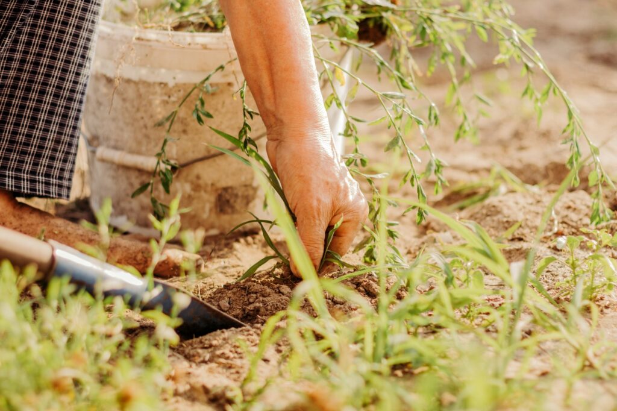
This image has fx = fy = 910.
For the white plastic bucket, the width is 260 mm.
